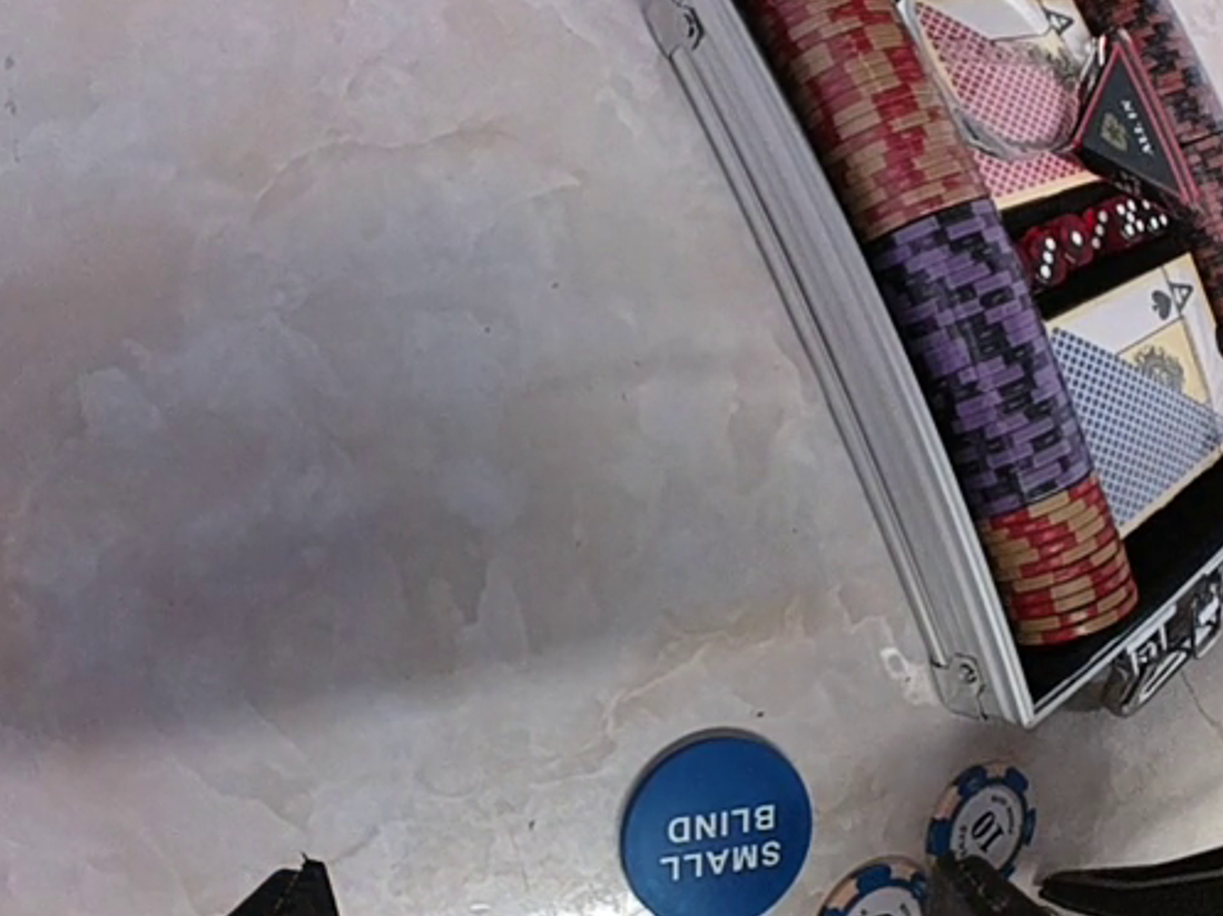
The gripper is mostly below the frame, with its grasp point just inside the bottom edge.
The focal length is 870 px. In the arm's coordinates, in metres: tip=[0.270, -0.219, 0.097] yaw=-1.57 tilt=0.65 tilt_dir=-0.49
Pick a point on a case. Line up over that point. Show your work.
Case: pixel (1202, 550)
Going straight down, the gripper lands at: (486, 765)
Error right in the image ≈ 0.195 m
Error up in the image ≈ 0.040 m
Image right, in the arm's axes = (cos(yaw), sin(yaw)) = (cos(-1.57), sin(-1.57)) = (0.001, -1.000)
Image up, in the arm's axes = (-sin(yaw), cos(yaw)) = (1.000, 0.001)
Move = error right · image right + error up · image up = 0.195 · (0.001, -1.000) + 0.040 · (1.000, 0.001) = (0.040, -0.195) m
Goal = tip + move = (0.270, -0.219) + (0.040, -0.195) = (0.310, -0.414) m
Distance to move = √(0.040² + (-0.195)²) = 0.199 m
Already lined up (within 0.02 m)? 0.199 ≥ 0.02, so no
